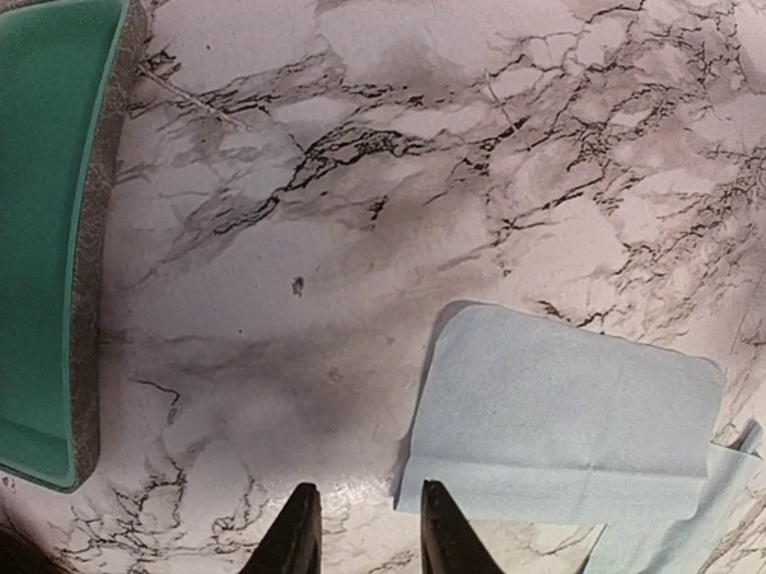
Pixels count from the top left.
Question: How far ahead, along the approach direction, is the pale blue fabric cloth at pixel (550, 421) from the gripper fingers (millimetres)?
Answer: Roughly 36 mm.

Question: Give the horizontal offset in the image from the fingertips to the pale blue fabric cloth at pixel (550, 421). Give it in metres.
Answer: Probably 0.060 m to the right.

